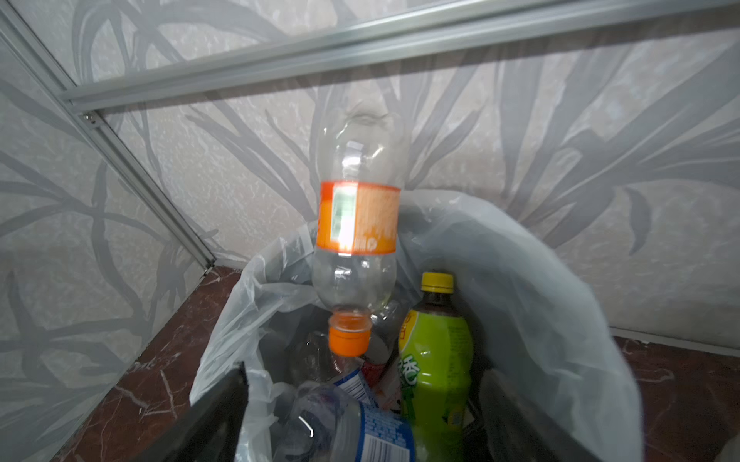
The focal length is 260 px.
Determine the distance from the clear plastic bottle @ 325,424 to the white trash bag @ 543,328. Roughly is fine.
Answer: 0.15 meters.
